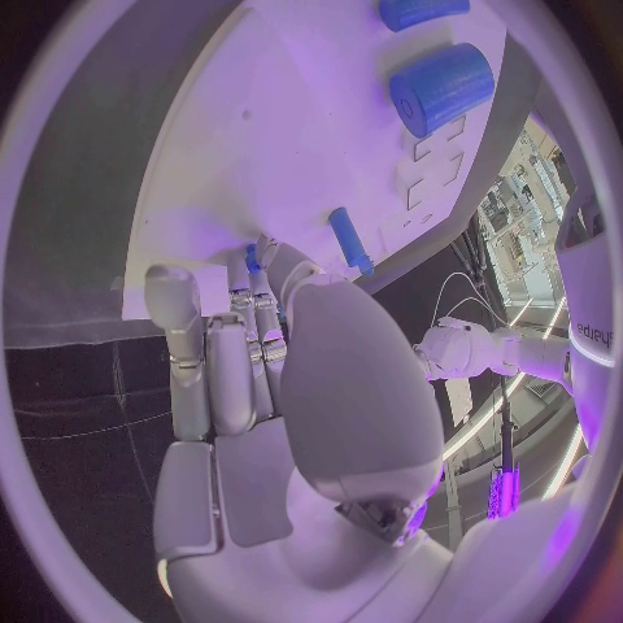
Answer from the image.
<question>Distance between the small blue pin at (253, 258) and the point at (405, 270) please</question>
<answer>662 mm</answer>
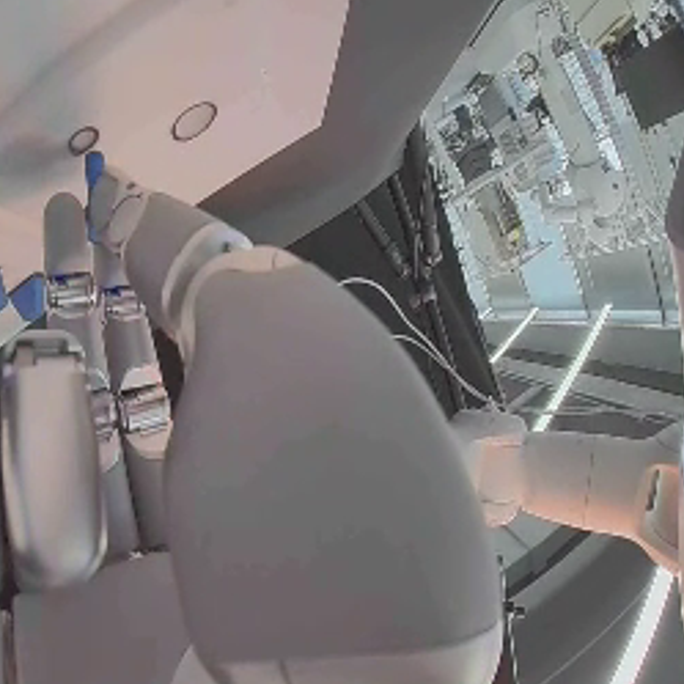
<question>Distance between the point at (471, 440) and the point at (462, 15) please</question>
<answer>357 mm</answer>
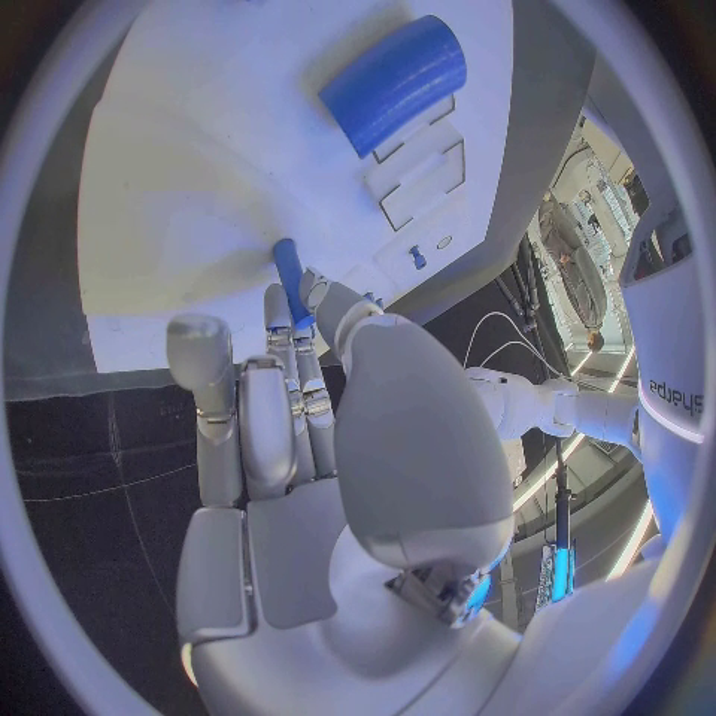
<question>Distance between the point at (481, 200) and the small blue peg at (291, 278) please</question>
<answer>223 mm</answer>
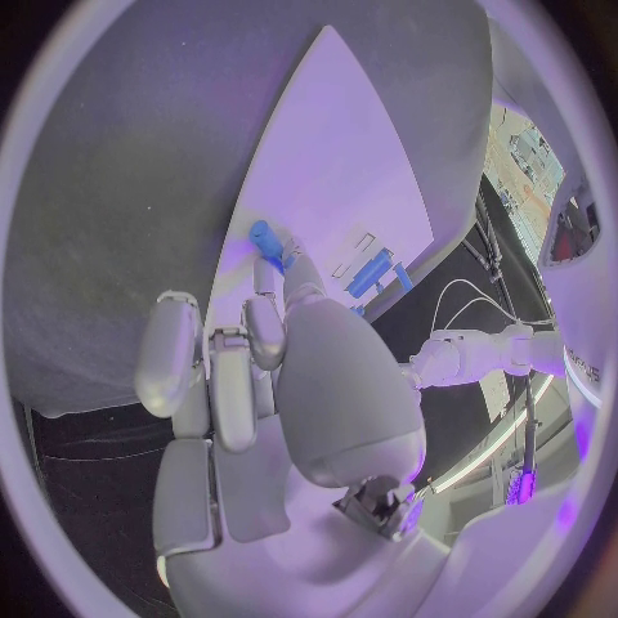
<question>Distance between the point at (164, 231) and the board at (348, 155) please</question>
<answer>117 mm</answer>
